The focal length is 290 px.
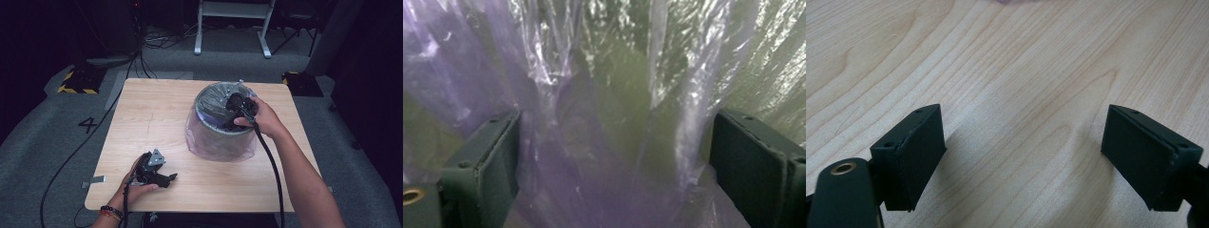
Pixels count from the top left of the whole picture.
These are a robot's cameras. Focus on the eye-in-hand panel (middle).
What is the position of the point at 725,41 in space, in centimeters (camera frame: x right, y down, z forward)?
(4.3, -2.6, 10.6)

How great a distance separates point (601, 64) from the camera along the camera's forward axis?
111 millimetres

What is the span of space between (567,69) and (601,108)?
2.1cm

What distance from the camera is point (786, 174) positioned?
0.073 metres

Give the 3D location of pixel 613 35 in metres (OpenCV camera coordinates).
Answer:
(0.003, -0.029, 0.109)

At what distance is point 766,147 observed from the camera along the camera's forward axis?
8.0 centimetres

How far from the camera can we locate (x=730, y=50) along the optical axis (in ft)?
0.357

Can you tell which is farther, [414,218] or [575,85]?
[575,85]

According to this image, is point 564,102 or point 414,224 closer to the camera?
point 414,224

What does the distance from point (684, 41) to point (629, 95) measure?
2.9cm

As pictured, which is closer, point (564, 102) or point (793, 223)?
point (793, 223)

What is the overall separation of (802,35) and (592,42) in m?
0.087

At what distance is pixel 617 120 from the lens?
12.0 centimetres

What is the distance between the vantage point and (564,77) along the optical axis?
0.112 m

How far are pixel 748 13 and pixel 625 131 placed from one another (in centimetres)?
7.1

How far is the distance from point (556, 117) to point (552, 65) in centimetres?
2.1

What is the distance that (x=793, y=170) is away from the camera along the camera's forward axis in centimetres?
7.1

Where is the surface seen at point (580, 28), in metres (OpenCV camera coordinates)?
(-0.009, -0.031, 0.106)

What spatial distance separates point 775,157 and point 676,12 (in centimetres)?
5.8

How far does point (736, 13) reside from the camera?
0.383ft

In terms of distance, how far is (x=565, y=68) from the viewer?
0.363 feet
